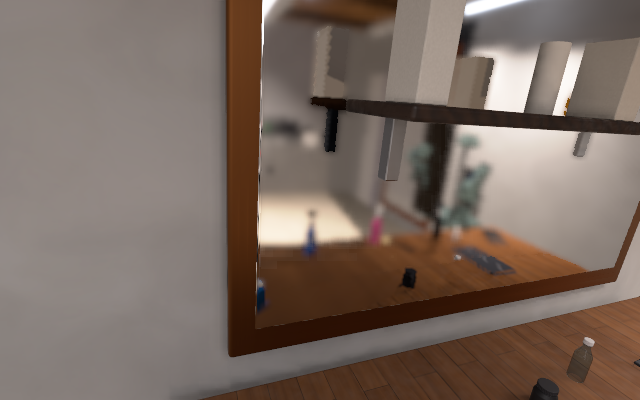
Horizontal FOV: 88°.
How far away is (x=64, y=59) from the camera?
72.2 centimetres

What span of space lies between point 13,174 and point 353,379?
1.132 m

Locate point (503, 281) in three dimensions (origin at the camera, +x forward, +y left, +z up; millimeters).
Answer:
(1434, -799, -355)

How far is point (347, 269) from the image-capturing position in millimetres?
1117

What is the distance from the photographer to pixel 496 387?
115.7 centimetres

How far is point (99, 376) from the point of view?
3.184 ft

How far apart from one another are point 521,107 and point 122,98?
1247 millimetres

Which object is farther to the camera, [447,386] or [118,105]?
[447,386]

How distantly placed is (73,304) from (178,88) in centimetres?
64.2

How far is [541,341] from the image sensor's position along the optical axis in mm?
1411

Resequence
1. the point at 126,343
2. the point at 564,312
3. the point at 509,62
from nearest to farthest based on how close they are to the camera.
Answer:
the point at 126,343 < the point at 509,62 < the point at 564,312

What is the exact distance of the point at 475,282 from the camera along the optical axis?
53.95 inches

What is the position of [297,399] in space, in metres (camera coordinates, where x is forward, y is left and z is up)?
(1.050, 0.072, -0.636)

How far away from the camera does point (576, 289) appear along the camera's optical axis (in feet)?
5.706

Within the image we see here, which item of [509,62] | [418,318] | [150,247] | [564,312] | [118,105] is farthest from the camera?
[564,312]

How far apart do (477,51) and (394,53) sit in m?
0.488

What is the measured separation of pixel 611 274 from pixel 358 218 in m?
1.601

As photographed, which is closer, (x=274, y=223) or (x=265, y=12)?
(x=265, y=12)

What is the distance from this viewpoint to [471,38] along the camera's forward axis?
1.011 meters

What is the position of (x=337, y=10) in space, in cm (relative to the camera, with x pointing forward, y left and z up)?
(84.9, -4.5, 48.9)

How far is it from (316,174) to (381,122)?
253mm

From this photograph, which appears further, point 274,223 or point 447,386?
point 447,386

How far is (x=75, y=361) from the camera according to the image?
93.2cm
